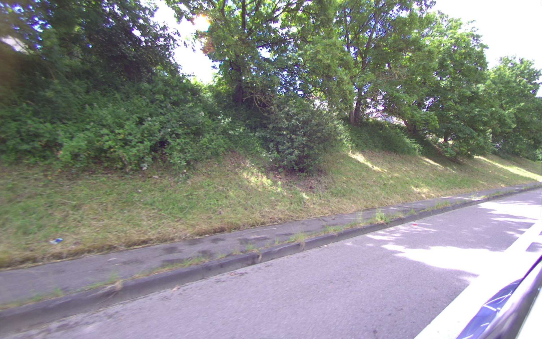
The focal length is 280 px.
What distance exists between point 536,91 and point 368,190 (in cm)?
4527

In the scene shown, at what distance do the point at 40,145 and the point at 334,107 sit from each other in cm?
1083

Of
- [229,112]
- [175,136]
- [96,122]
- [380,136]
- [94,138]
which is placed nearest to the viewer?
[94,138]

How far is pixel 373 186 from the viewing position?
11817mm

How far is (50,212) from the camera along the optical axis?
5.03m

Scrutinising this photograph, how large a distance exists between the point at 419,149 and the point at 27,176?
82.4 feet

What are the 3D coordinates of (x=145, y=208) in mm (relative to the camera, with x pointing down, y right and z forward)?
(861, -2573, 5911)

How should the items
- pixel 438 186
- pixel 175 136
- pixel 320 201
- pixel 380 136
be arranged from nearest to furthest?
1. pixel 175 136
2. pixel 320 201
3. pixel 438 186
4. pixel 380 136

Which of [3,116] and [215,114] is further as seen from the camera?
[215,114]

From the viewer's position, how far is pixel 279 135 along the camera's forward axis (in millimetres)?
10517

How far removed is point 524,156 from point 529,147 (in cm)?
1066

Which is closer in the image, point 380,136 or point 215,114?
point 215,114

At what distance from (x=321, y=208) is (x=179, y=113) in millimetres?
5246

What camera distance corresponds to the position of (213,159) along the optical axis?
30.2 feet

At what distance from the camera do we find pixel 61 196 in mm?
5472

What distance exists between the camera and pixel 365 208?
9050 millimetres

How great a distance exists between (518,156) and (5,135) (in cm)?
6410

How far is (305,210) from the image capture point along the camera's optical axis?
25.6 feet

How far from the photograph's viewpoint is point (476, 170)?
2452 centimetres

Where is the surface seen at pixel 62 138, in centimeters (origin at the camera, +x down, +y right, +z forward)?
(-56, -428, 585)

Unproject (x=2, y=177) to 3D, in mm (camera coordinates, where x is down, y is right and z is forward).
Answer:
(212, -5178, 5482)

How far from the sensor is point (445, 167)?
70.0ft

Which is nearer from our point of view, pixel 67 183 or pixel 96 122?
pixel 67 183
